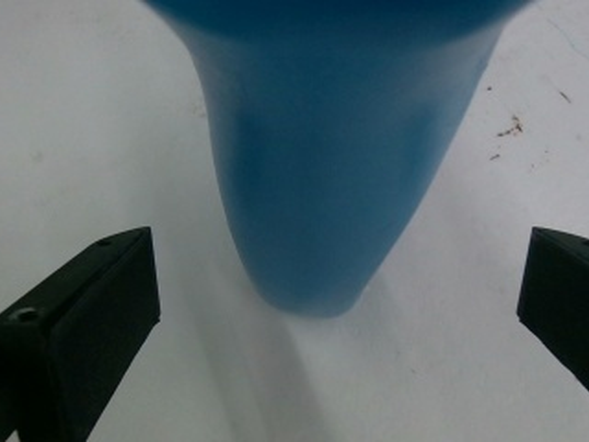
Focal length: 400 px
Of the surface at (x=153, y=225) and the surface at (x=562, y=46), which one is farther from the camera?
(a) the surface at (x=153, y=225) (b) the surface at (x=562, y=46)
b
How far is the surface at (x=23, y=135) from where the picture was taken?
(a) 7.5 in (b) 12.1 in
a
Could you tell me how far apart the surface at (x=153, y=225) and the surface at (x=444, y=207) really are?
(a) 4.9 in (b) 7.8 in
a
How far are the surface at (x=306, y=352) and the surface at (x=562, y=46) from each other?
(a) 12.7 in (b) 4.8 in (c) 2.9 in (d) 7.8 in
d
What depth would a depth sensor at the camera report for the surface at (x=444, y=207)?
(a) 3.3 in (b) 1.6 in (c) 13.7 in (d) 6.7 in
d
